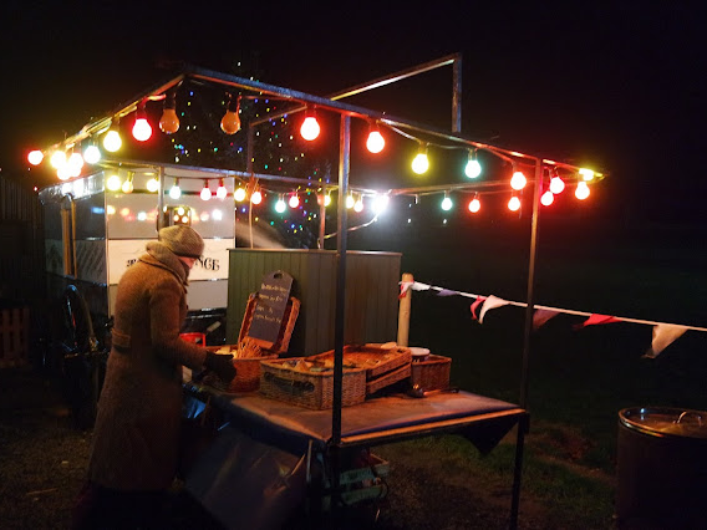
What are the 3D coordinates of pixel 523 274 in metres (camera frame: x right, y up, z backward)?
(10.26, -0.56, -32.78)

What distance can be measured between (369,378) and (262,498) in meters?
1.16

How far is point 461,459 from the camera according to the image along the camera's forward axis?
636 cm

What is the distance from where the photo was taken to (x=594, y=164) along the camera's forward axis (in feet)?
16.9

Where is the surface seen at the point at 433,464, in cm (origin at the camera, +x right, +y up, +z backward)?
(92, -230, -622)

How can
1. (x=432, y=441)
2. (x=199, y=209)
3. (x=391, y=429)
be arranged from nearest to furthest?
1. (x=391, y=429)
2. (x=432, y=441)
3. (x=199, y=209)

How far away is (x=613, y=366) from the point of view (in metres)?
11.6

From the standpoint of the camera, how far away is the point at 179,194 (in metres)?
8.58

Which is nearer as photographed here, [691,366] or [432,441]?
[432,441]

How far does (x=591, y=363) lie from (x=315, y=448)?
33.3 ft

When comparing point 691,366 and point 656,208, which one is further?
point 656,208

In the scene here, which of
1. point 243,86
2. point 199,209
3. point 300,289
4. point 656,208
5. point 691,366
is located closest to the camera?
point 243,86

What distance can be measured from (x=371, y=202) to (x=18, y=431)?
245 inches

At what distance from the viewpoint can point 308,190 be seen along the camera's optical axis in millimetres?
8322

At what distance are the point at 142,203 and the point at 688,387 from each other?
10.5 meters

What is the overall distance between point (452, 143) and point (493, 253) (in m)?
45.0

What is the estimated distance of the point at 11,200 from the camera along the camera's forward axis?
16.5 m

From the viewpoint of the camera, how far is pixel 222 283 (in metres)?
10.1

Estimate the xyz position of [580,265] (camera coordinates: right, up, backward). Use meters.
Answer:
(16.50, -0.04, -39.52)

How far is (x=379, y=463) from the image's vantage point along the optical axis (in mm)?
4150

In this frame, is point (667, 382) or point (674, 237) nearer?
point (667, 382)

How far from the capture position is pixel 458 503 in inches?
208

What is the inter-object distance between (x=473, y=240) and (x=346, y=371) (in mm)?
52384
